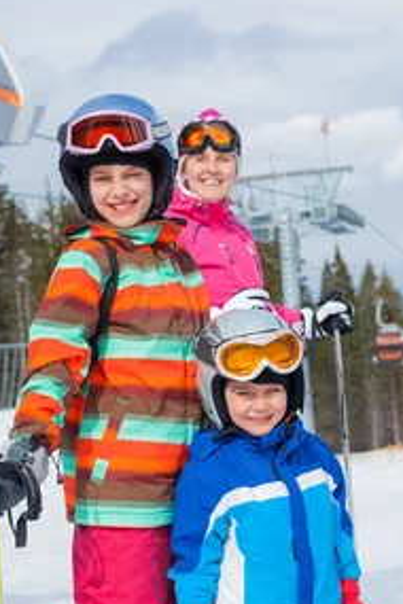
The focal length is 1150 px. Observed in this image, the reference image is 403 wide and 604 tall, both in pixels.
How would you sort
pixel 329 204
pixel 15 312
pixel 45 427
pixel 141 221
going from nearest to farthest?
pixel 45 427 → pixel 141 221 → pixel 329 204 → pixel 15 312

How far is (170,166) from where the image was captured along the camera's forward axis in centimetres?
302

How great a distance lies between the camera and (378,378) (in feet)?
232

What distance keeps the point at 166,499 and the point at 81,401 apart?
1.04 ft

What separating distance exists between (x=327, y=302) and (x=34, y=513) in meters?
2.32

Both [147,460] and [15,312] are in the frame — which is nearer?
[147,460]

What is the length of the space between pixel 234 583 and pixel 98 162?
111 centimetres

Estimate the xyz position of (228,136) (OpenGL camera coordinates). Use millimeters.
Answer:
(92, 575, -4064)

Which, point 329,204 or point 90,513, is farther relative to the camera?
point 329,204

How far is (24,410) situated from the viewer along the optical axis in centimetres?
251

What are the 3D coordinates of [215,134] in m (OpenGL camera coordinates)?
(0.05, 0.58, -4.04)

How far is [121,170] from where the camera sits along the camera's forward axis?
294 cm

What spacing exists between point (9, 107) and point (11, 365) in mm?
3966

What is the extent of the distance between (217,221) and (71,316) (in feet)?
4.56

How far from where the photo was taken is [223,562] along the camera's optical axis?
108 inches

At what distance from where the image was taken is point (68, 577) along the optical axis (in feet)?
22.5

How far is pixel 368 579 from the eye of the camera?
6417 mm

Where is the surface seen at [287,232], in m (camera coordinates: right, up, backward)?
(1.91, 1.55, -25.85)

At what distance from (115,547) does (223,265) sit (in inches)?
54.9

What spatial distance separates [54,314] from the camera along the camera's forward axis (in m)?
2.70

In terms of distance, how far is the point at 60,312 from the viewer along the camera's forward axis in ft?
8.87

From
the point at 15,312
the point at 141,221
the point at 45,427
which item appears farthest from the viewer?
the point at 15,312

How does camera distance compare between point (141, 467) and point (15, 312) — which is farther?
point (15, 312)
